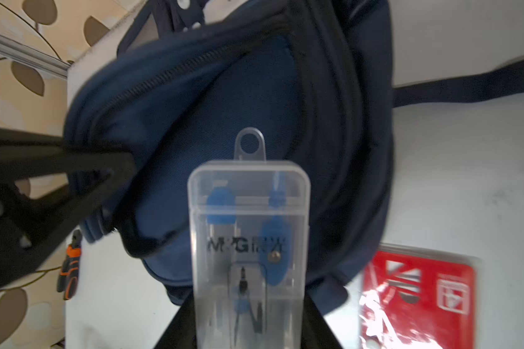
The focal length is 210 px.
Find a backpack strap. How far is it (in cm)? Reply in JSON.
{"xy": [461, 91], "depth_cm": 18.1}
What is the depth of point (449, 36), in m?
0.19
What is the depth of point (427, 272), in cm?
18.5
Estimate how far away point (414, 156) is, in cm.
19.4
